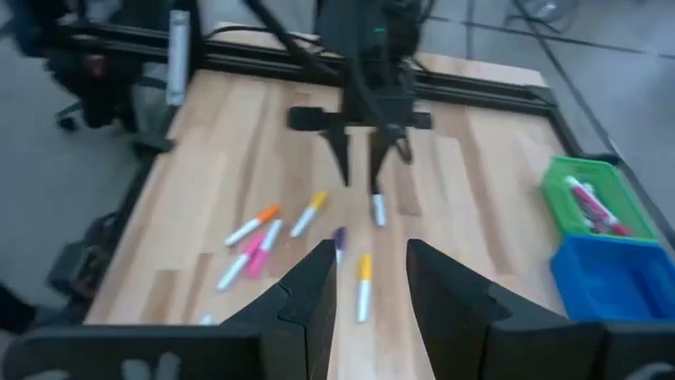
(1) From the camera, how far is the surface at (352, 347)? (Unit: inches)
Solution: approximately 15.4 inches
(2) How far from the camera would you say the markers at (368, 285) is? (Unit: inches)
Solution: approximately 17.0 inches
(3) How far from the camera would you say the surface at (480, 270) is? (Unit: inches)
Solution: approximately 18.8 inches
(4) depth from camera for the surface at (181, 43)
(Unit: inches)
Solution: approximately 22.2 inches
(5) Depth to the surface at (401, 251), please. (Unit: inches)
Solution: approximately 18.7 inches
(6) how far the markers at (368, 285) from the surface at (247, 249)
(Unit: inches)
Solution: approximately 6.3 inches
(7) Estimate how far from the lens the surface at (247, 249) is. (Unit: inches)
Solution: approximately 17.0 inches
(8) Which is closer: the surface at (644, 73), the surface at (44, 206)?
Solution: the surface at (44, 206)
